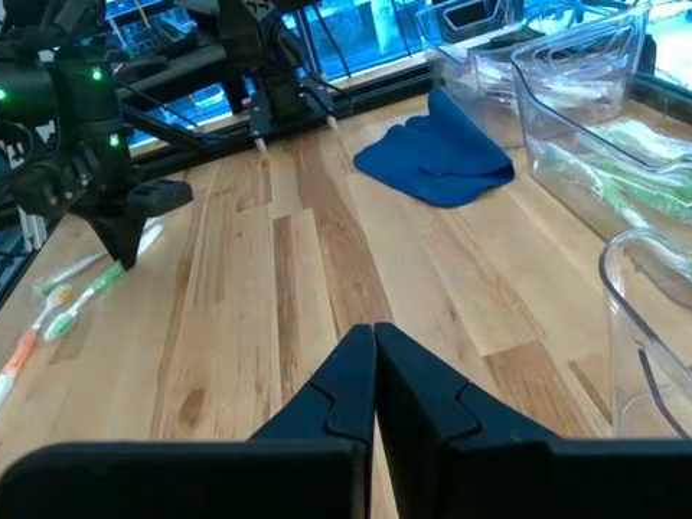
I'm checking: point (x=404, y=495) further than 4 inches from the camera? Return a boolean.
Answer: False
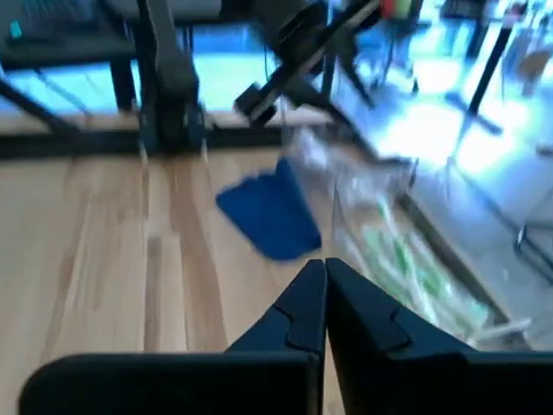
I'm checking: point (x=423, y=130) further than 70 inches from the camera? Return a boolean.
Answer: True
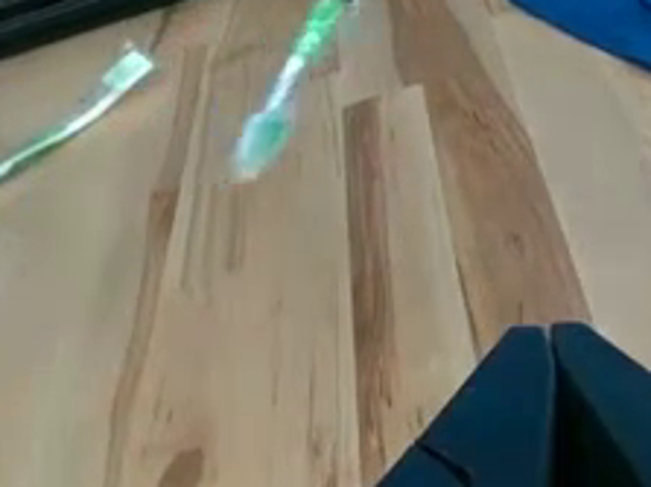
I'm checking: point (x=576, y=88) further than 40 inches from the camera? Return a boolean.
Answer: False
